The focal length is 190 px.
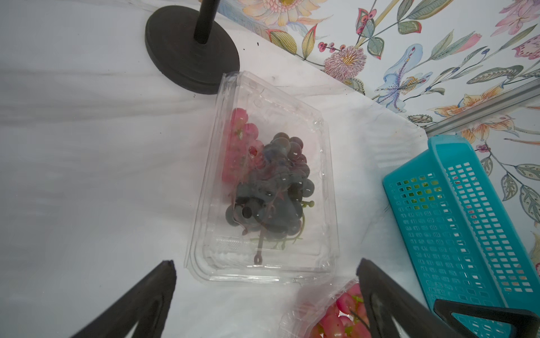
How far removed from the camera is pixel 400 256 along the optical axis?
332 mm

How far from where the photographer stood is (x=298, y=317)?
202mm

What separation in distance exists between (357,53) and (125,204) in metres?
0.438

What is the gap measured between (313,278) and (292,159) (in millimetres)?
143

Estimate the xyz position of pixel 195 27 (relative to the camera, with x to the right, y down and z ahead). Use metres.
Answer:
(-0.088, -0.154, 0.227)

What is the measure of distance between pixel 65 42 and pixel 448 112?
0.835 metres

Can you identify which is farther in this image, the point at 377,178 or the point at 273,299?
the point at 377,178

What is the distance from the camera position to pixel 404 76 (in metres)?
0.434

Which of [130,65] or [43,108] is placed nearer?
[43,108]

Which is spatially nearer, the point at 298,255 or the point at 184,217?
the point at 184,217

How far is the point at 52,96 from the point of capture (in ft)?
0.506

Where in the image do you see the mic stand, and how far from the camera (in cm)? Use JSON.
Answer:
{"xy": [189, 49], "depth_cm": 21.6}

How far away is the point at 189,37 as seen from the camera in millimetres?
220

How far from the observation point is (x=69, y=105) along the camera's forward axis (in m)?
0.158

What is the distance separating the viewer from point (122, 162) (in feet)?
0.539

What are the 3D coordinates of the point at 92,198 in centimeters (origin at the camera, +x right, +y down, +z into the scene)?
(-13.6, 2.5, 14.7)

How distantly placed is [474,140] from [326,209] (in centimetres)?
62.0

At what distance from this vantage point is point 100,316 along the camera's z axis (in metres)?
0.062
